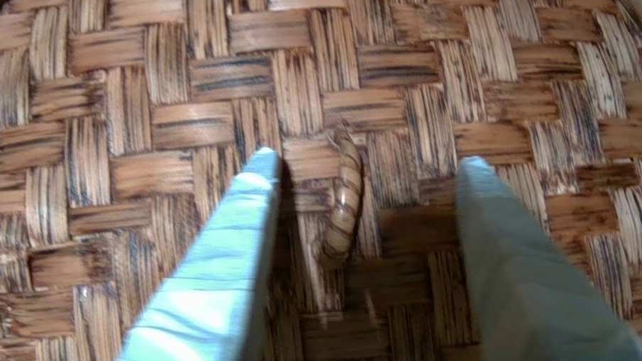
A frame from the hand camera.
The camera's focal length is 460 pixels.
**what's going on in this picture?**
two pale, light blue gripper fingers are on either side of a small, brown, ringed object that looks like a mealworm, above a woven brown surface.

**What is the depth separation between the spot at pixel (415, 230) and the spot at pixel (597, 26), the farther of the two? Tell me briefly.**
Around 0.021 meters, I think.

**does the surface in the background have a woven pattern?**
yes, it's made of brown strips woven over and under each other.

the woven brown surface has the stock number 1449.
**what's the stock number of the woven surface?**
it's 1449

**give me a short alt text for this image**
a gripper reaching for a small worm-like object on a woven surface.

**Tell me the distance between the camera and the point at (345, 196). Tell me briefly.**
About 0.134 meters from the camera.

